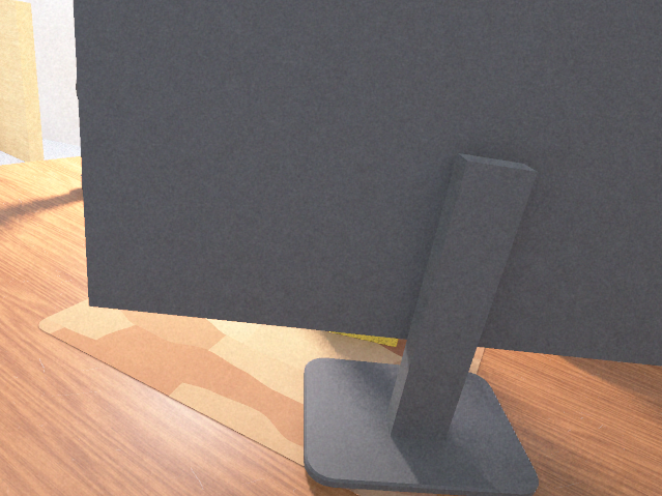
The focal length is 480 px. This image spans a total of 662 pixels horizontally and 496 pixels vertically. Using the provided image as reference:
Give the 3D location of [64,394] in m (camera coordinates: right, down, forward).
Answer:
(-0.252, 0.138, 0.455)

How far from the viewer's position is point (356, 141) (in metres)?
0.365

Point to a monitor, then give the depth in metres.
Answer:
(413, 174), 0.378 metres

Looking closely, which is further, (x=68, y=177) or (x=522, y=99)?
(x=68, y=177)

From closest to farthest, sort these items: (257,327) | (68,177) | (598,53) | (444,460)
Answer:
1. (598,53)
2. (444,460)
3. (257,327)
4. (68,177)

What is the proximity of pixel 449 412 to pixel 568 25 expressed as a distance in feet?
1.104

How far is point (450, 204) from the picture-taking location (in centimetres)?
37.3

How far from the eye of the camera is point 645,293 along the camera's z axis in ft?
1.429

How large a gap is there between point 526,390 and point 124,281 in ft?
1.530

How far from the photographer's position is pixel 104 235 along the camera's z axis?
0.386 meters

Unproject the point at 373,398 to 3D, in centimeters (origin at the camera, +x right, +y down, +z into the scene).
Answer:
(4.5, 15.8, 50.1)

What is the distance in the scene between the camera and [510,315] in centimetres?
43.7

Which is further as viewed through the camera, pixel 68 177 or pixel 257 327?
pixel 68 177

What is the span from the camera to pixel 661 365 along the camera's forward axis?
471 mm

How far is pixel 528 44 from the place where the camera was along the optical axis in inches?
13.50

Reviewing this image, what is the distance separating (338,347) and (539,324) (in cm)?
24.3

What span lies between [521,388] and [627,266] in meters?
0.219

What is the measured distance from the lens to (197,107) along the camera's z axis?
350mm
